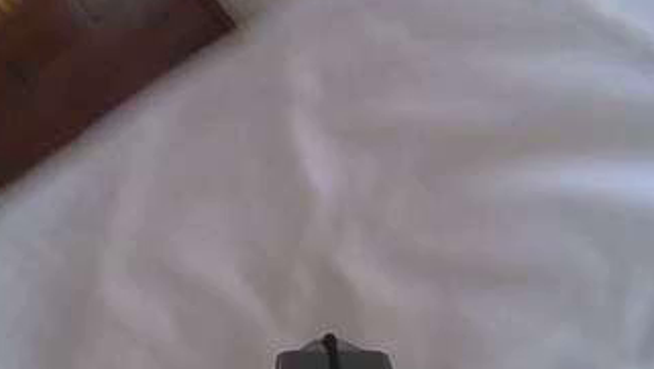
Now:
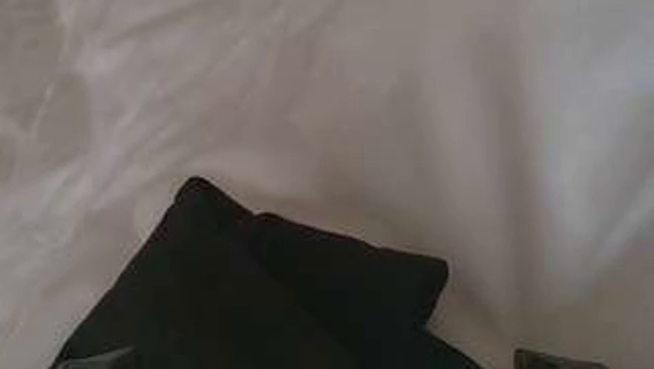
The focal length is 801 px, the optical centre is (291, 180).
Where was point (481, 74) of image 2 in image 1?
out of view
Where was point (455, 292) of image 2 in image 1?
out of view
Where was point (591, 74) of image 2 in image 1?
out of view
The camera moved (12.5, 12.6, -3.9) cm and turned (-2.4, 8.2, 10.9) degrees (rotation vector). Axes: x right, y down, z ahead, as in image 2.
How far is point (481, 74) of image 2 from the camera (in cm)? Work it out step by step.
Same point in image 1: out of view, so can't triangulate
Depth ≈ 25.9 cm
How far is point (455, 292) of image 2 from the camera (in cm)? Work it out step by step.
Same point in image 1: out of view, so can't triangulate
Depth ≈ 22.0 cm
